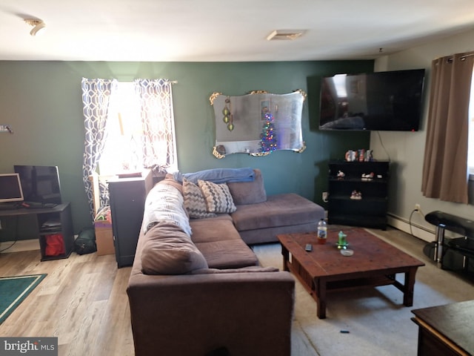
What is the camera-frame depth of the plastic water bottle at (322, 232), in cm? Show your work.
Edges: (322, 218), (322, 243)
Real size parallel to the image plane ≈ 22.8 cm
Apparent size = 243 − 218 = 25 px
Focal length ≈ 310 px
Depth = focal length × real size ÷ apparent size = 310 × 22.8 ÷ 25 = 282.7 cm
